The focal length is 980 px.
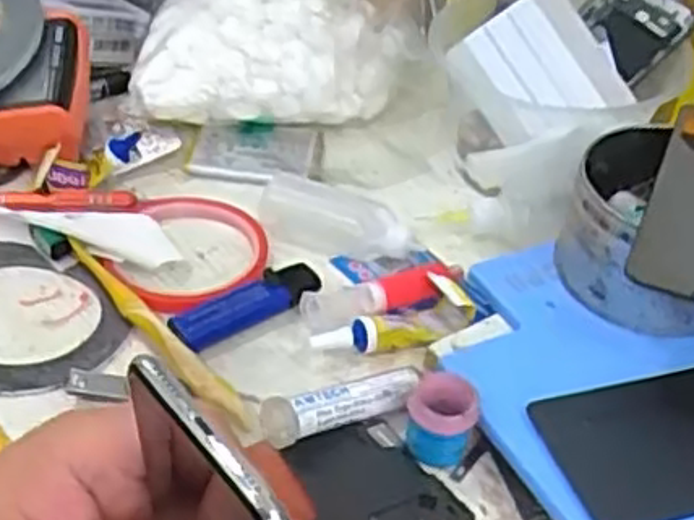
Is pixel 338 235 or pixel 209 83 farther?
pixel 209 83

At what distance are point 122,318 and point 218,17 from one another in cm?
23.1

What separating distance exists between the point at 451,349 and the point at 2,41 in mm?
353

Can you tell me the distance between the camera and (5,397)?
46.1 centimetres

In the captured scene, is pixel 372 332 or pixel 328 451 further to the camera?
pixel 372 332

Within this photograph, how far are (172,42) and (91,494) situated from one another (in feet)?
1.286

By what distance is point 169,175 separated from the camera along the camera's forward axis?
0.618 m

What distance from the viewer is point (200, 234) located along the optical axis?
1.857 feet

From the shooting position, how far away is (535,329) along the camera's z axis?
1.595 ft

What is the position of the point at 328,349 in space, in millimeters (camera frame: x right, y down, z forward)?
(-10, 45, 494)

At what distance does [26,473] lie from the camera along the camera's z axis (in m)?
0.289

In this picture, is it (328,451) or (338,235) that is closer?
(328,451)

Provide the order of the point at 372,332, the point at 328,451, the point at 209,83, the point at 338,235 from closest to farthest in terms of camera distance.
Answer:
the point at 328,451, the point at 372,332, the point at 338,235, the point at 209,83

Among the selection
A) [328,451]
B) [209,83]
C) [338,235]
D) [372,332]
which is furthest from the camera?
[209,83]

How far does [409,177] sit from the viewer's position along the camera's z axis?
618 mm

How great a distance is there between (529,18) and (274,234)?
0.201m

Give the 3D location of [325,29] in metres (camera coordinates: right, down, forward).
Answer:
(-0.016, -0.145, 0.638)

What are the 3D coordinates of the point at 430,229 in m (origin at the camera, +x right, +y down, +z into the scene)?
(0.047, -0.017, 0.577)

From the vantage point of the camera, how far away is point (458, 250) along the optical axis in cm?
58.7

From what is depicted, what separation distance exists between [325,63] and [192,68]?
8.4cm

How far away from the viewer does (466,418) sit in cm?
43.0

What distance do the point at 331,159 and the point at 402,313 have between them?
147mm

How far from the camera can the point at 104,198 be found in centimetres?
57.2
